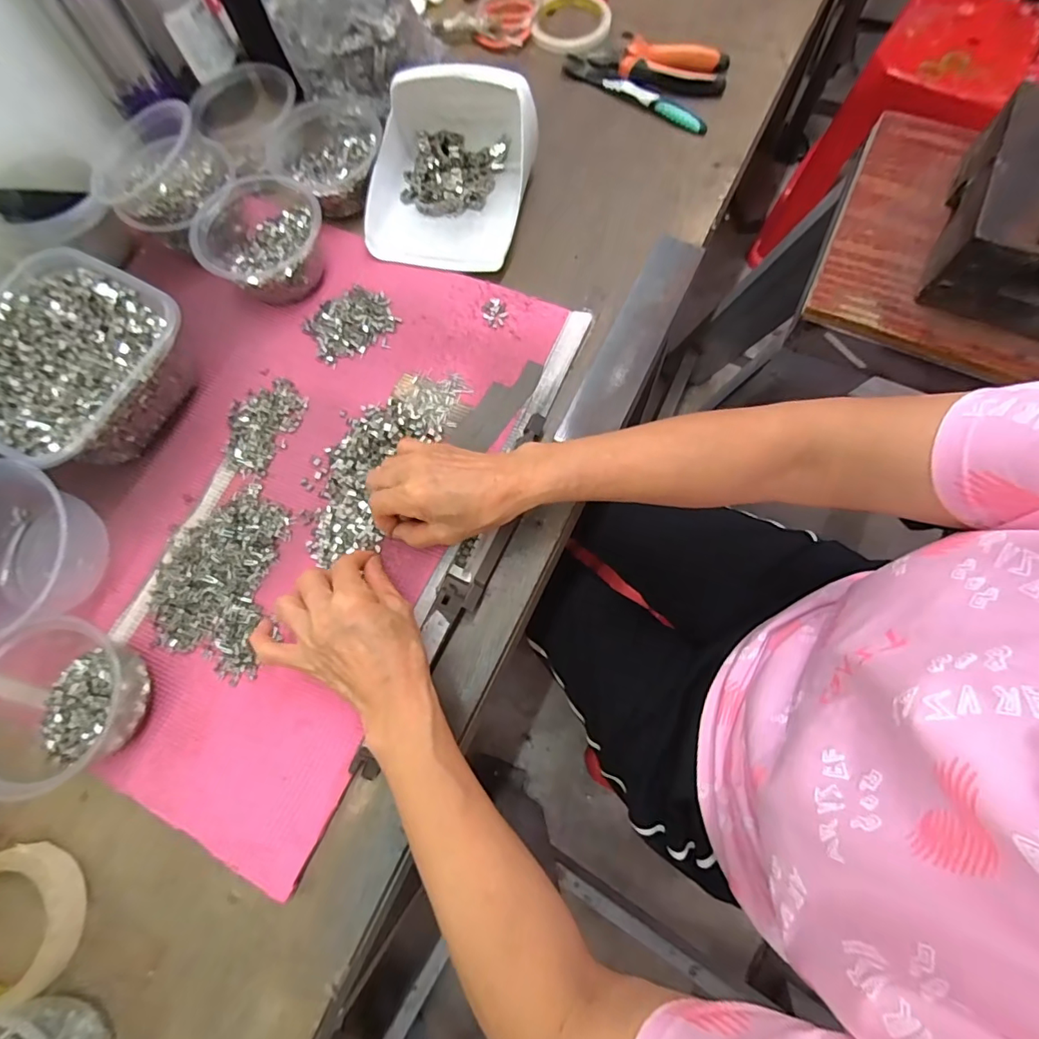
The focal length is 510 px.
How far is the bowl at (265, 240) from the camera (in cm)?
48.7
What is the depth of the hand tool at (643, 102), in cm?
56.2
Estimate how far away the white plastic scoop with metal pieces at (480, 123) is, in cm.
49.4
